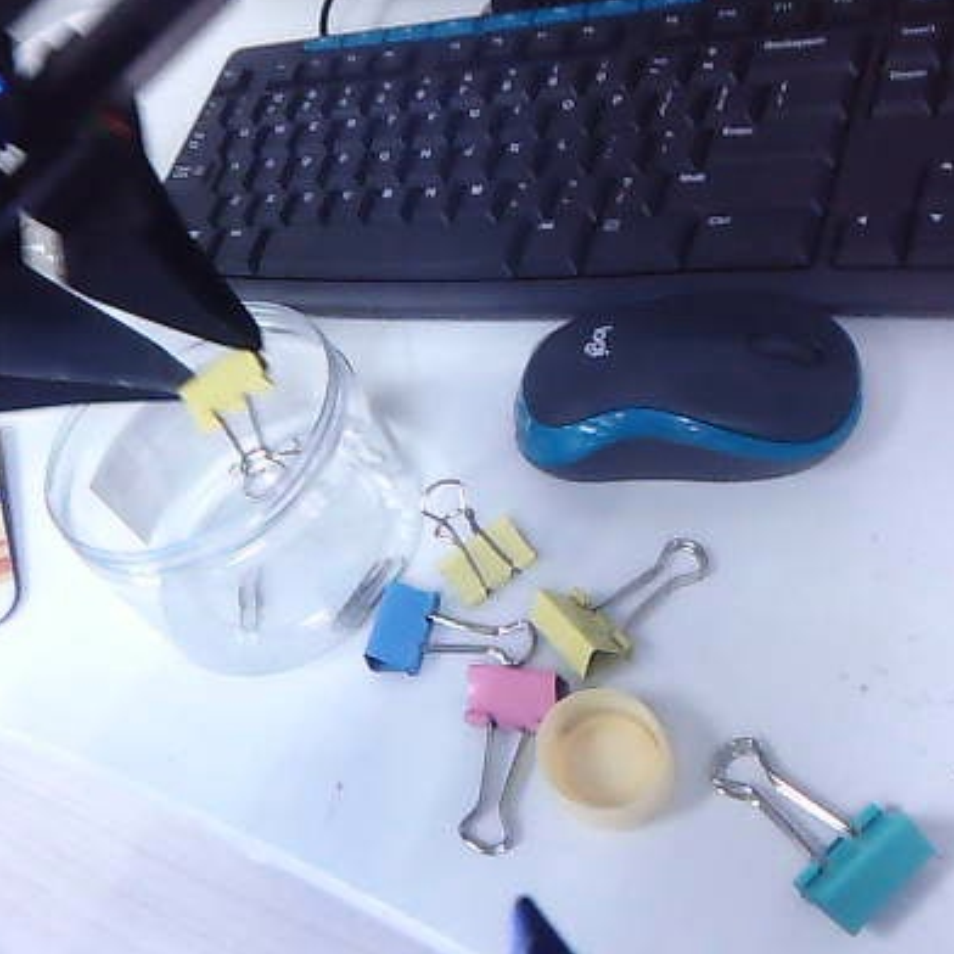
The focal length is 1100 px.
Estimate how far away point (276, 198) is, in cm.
45.6
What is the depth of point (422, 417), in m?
0.383
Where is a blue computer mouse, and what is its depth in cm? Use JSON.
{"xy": [680, 385], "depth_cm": 30.4}
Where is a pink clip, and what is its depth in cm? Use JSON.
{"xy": [507, 697], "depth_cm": 29.7}
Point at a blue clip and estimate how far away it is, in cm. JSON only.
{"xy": [400, 646], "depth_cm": 32.3}
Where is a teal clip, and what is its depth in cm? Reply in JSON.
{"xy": [860, 872], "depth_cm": 23.3}
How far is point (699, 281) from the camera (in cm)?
34.1
